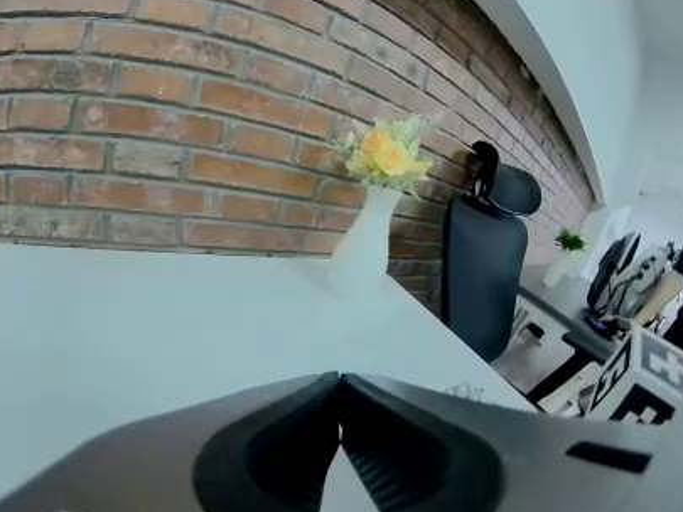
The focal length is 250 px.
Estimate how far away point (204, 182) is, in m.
0.392
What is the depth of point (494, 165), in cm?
51.1
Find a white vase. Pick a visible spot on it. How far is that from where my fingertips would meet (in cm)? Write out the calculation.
Where the fingertips would meet: pixel (353, 364), depth ~ 11.0 cm
White vase: pixel (358, 263), depth ~ 42.5 cm
Ahead = object depth - fingertip depth = 42.5 - 11.0 = 31.5 cm
Right of the fingertips ~ 3.0 cm
Down from the fingertips ~ -2.7 cm
Total distance = sqrt(ahead**2 + right**2 + down**2) = sqrt(31.5**2 + 3.0**2 + (-2.7)**2) = 31.8 cm
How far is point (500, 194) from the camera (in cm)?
57.8
